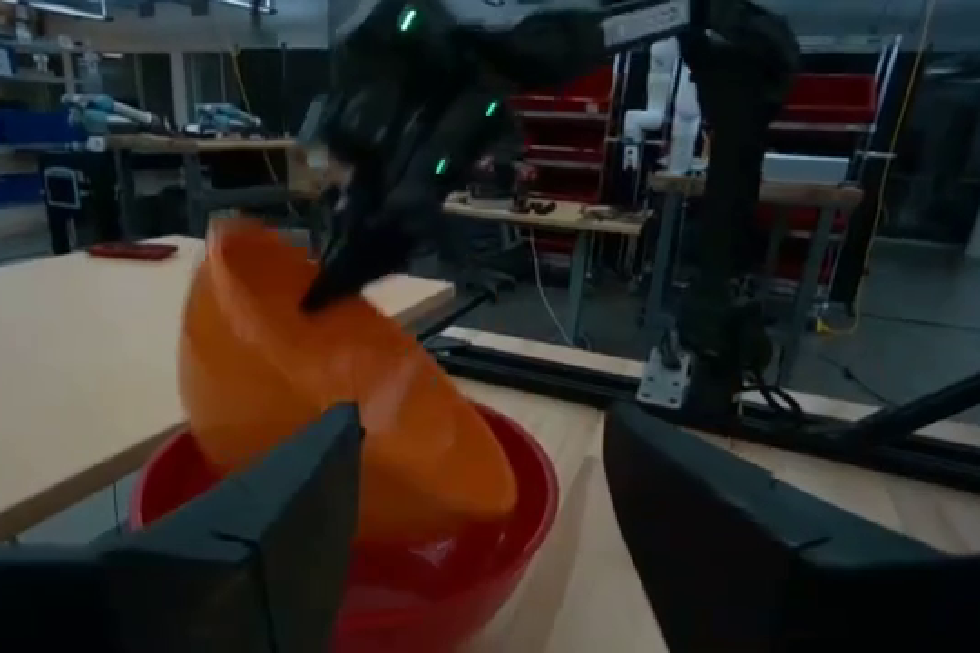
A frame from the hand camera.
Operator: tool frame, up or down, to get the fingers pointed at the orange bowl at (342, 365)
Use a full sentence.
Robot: For pointing at the orange bowl at (342, 365), the required vertical shift in the gripper's frame is down.
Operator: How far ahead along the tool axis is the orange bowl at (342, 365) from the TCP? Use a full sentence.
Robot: Along the tool axis, the orange bowl at (342, 365) sits beyond the tool tip by 28.2 centimetres.
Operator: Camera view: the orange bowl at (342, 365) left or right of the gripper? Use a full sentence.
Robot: To line up with the orange bowl at (342, 365), the gripper must shift left.
